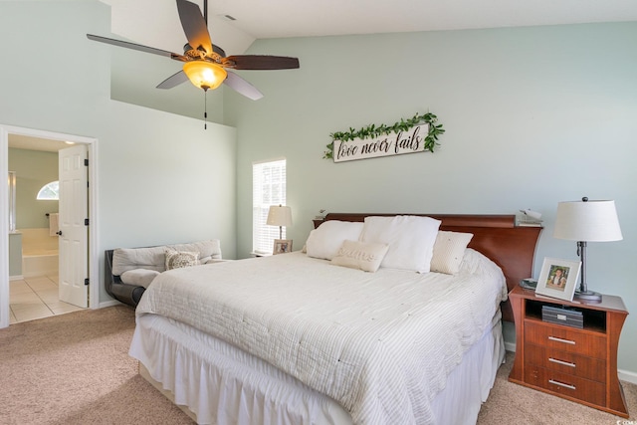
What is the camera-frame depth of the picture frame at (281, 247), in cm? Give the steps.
Edges: (272, 246), (292, 246)
Actual size across the view ≈ 26.1 cm
Apparent size = 292 - 272 = 20 px
Focal length ≈ 320 px
Distance = focal length * actual size / apparent size = 320 * 26.1 / 20 = 417.6 cm
